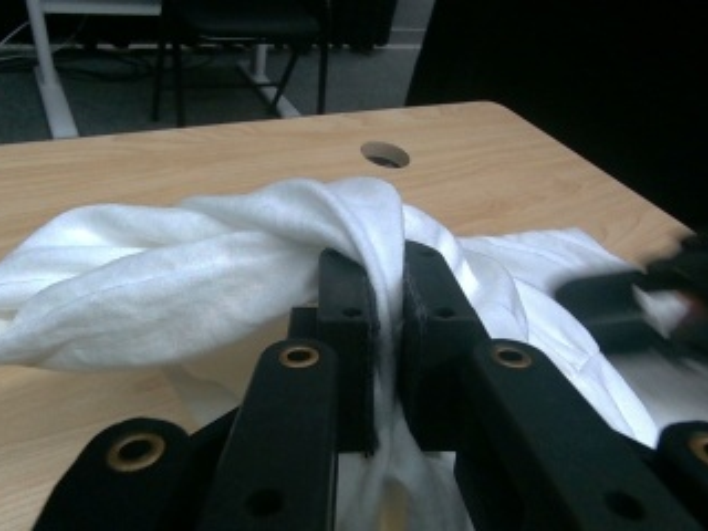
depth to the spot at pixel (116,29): 1.9 m.
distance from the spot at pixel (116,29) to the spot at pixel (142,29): 0.1 m.
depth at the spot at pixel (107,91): 1.7 m.
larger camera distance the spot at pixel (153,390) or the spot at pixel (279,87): The spot at pixel (279,87).
